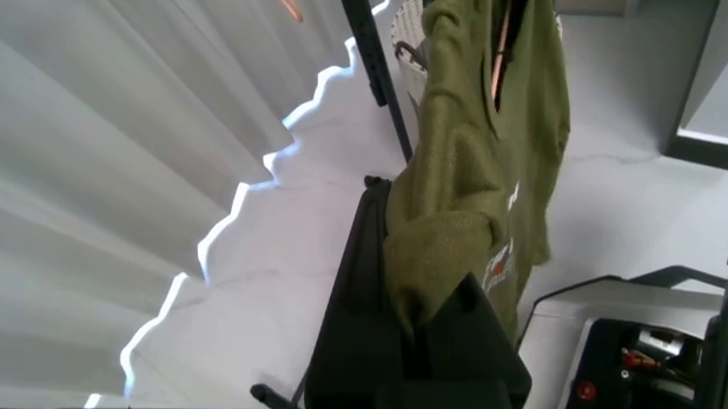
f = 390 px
How far back from the lens is the spot at (187, 68)?
1.07 meters
For this image, determine the depth of the spot at (338, 116).
1.50 meters
distance from camera to the spot at (130, 368)?
1.21 meters
The spot at (608, 46) or the spot at (275, 371): which one is farther away from the camera?
the spot at (608, 46)
Between the spot at (139, 315) and the spot at (338, 116), what's the distance?
0.99 meters
What's the camera depth reading for the spot at (192, 215)?
1.27 meters
